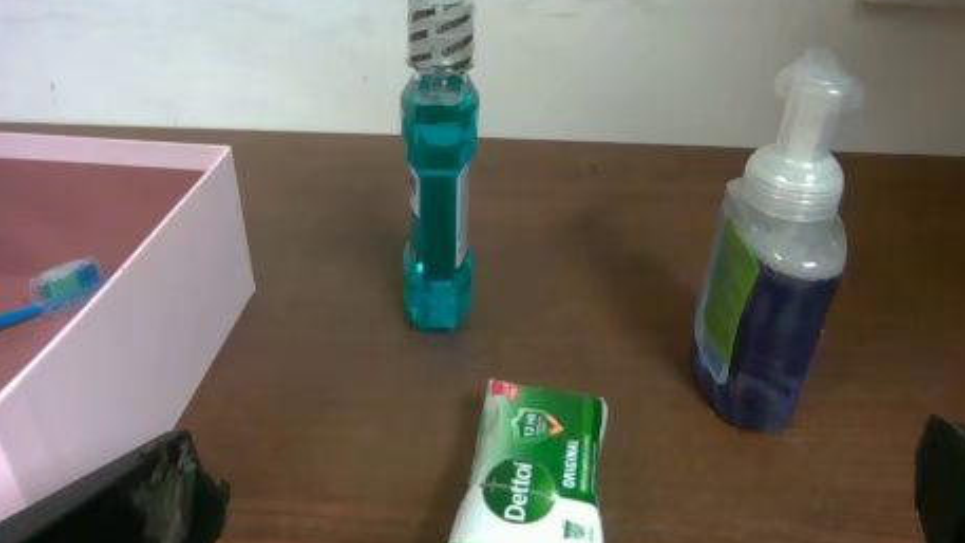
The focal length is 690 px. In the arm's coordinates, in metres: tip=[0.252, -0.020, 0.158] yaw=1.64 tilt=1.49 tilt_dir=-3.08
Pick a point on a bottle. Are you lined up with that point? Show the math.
Bottle: pixel (780, 254)
Going straight down, the gripper lands: below the picture
Error right in the picture ~ 0.111 m
Error up in the picture ~ 0.184 m
Picture right, in the arm's axes = (cos(yaw), sin(yaw)) = (cos(1.64), sin(1.64)) = (-0.069, 0.998)
Picture up, in the arm's axes = (-sin(yaw), cos(yaw)) = (-0.998, -0.069)
Move = error right * picture right + error up * picture up = 0.111 * (-0.069, 0.998) + 0.184 * (-0.998, -0.069) = (-0.191, 0.098) m
Goal = tip + move = (0.252, -0.020) + (-0.191, 0.098) = (0.061, 0.078) m
Length of the move = sqrt((-0.191)**2 + 0.098**2) = 0.215 m
Lined up (within 0.02 m)? 0.215 >= 0.02, so no
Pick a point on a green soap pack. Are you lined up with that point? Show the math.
Green soap pack: pixel (526, 537)
Going straight down, the gripper lands: below the picture
Error right in the picture ~ 0.006 m
Error up in the picture ~ 0.091 m
Picture right, in the arm's axes = (cos(yaw), sin(yaw)) = (cos(1.64), sin(1.64)) = (-0.069, 0.998)
Picture up, in the arm's axes = (-sin(yaw), cos(yaw)) = (-0.998, -0.069)
Move = error right * picture right + error up * picture up = 0.006 * (-0.069, 0.998) + 0.091 * (-0.998, -0.069) = (-0.091, 0.000) m
Goal = tip + move = (0.252, -0.020) + (-0.091, 0.000) = (0.161, -0.020) m
Length of the move = sqrt((-0.091)**2 + 0.000**2) = 0.091 m
Lined up (within 0.02 m)? 0.091 >= 0.02, so no
